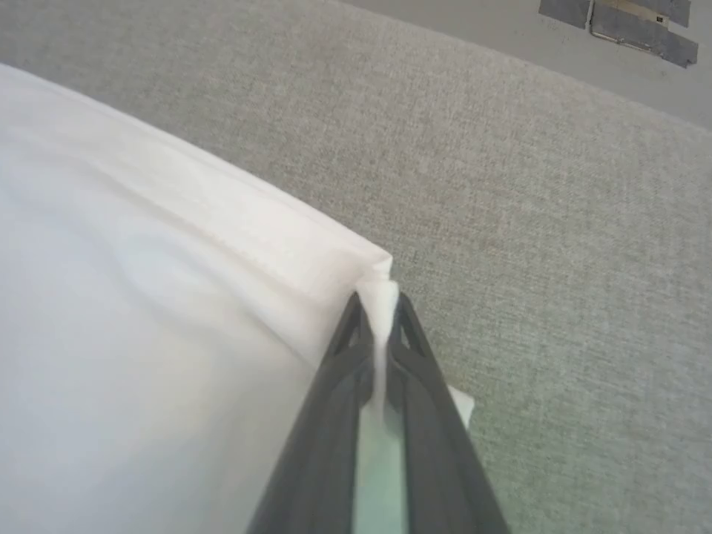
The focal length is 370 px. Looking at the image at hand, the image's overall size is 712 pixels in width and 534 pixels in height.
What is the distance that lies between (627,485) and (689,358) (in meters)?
0.043

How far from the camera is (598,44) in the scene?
0.488m

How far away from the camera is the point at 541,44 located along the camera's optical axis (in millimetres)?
488

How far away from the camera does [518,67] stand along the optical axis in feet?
0.447

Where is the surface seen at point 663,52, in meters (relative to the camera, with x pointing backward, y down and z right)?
(-0.486, -0.305, 0.436)

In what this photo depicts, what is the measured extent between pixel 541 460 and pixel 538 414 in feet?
0.040

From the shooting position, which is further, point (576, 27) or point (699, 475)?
point (576, 27)

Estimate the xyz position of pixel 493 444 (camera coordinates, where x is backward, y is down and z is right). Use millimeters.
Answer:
(-100, 49, 38)

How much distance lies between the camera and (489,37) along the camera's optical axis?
1.604 feet

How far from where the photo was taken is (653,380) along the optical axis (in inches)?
4.10

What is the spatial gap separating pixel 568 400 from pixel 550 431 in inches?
0.40

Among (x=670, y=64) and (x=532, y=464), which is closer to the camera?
(x=532, y=464)

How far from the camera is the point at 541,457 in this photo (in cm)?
9.9

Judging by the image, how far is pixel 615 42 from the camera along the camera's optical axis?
489 millimetres

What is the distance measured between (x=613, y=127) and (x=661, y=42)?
56.3 centimetres

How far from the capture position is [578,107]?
131 millimetres

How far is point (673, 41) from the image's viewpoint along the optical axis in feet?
1.601

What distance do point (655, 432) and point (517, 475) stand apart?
4.3 centimetres

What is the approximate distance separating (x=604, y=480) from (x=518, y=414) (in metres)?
0.029

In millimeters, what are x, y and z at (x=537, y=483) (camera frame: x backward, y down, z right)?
(-97, 59, 50)

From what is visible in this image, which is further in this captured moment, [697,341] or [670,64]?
[670,64]
